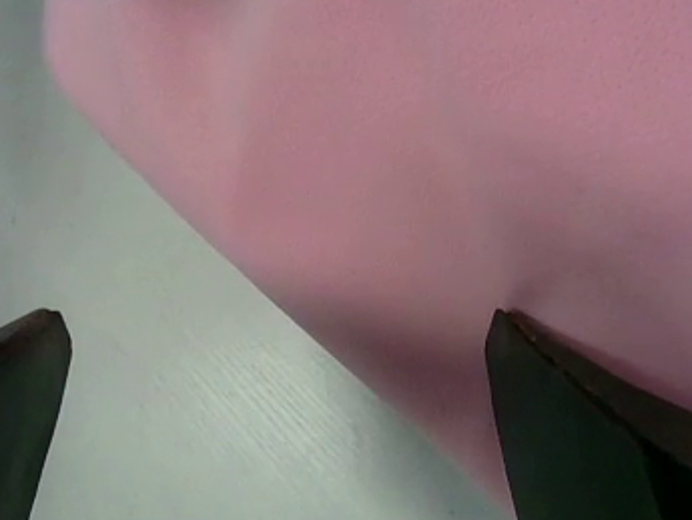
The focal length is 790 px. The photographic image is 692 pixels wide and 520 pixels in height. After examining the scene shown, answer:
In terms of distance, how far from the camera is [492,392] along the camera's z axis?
154 millimetres

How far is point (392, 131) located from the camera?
15.9 centimetres

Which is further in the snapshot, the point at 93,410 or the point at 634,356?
the point at 93,410

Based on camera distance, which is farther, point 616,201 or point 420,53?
point 420,53

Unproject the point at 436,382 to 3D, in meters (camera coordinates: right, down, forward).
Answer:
(0.019, 0.026, 0.167)

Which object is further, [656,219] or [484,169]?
[484,169]

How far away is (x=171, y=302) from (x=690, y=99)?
18.3cm

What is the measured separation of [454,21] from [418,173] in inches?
1.20

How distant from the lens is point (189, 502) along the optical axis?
28.3 centimetres

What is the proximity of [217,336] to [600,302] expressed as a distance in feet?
0.44

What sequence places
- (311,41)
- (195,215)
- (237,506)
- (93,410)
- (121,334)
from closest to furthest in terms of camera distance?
(311,41) < (195,215) < (237,506) < (121,334) < (93,410)

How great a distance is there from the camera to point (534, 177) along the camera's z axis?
0.14 meters

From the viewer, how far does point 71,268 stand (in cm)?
31.8

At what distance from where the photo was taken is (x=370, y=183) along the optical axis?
0.542 feet

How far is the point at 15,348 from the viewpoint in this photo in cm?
12.0

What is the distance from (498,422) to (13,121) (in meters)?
0.27

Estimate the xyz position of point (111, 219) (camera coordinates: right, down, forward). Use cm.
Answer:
(-8.4, -1.4, 27.9)

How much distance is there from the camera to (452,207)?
0.15 metres

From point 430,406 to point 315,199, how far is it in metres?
0.05

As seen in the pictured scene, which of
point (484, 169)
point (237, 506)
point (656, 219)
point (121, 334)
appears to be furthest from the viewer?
point (121, 334)

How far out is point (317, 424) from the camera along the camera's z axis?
0.689 feet

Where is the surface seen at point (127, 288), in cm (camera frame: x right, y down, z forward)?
(-7.9, 1.0, 28.2)

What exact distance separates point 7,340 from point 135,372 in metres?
0.18
